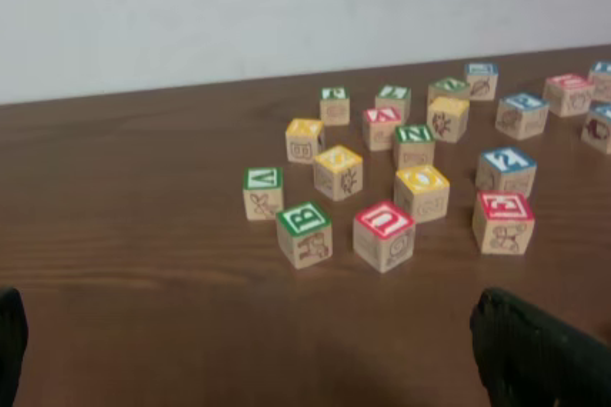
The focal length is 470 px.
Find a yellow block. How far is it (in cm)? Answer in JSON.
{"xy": [423, 179], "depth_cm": 34.3}
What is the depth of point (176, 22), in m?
0.588
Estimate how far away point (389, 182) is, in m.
0.393
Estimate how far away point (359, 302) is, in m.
0.294
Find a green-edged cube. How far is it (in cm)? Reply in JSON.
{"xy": [303, 222], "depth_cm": 31.9}
